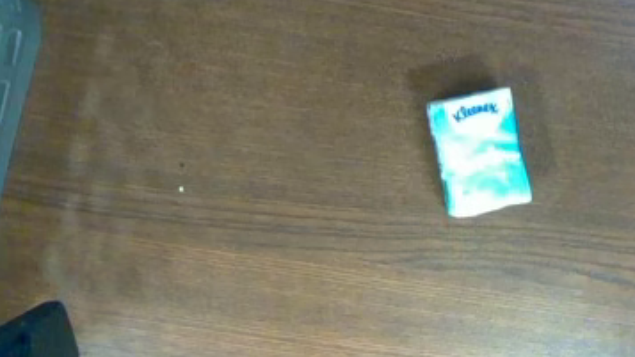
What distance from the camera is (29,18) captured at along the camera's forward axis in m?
0.368

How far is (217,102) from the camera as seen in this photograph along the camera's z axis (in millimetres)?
392

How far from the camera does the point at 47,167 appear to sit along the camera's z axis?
0.403m

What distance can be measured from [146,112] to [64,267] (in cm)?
11.8

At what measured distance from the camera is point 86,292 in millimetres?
410

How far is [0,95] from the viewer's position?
1.174 feet

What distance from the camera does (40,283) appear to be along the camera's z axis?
0.411m

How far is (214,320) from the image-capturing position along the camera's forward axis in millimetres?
407

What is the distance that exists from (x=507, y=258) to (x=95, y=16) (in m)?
0.323

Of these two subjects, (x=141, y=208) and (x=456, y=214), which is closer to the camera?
(x=456, y=214)

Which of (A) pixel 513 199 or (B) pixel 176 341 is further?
(B) pixel 176 341

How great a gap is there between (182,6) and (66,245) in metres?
0.179

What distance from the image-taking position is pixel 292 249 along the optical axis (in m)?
0.399

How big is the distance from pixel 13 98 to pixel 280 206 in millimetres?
182

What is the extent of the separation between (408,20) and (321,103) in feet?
0.267

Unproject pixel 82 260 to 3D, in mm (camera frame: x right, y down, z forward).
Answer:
(-157, 54, 408)

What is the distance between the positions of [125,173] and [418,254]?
0.673 ft

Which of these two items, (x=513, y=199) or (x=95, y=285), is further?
(x=95, y=285)

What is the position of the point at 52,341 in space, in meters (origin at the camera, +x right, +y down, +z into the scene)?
(-0.041, 0.025, 0.095)

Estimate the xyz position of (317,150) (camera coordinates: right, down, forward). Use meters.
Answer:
(0.001, -0.020, 0.391)

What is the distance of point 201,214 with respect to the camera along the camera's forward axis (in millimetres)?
400
